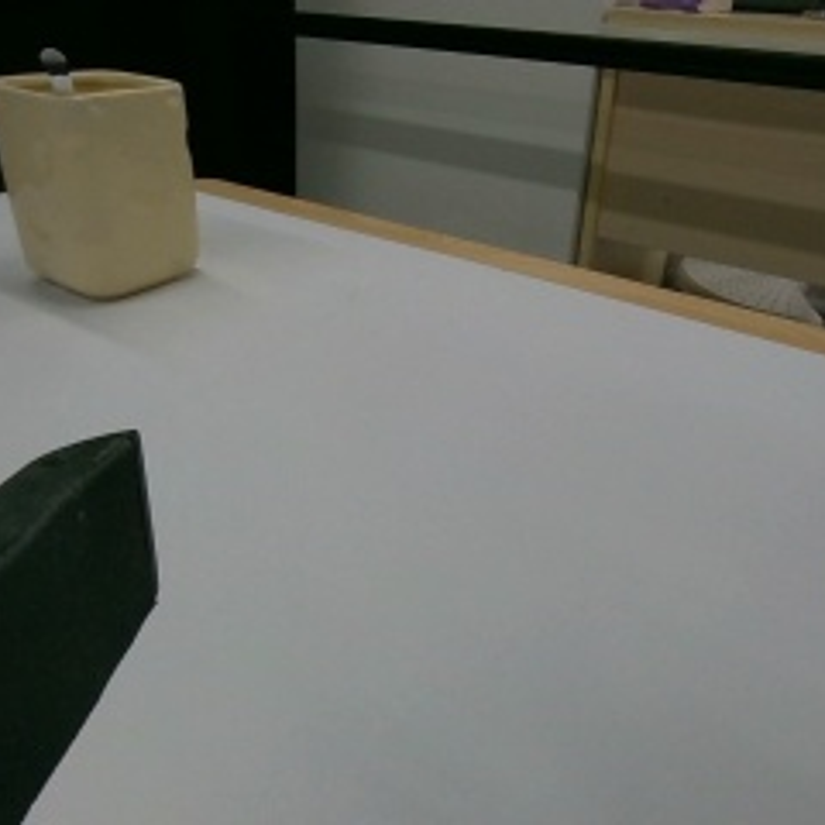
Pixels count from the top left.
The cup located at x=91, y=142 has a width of 0.100 m.
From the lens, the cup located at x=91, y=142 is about 0.374 m away.
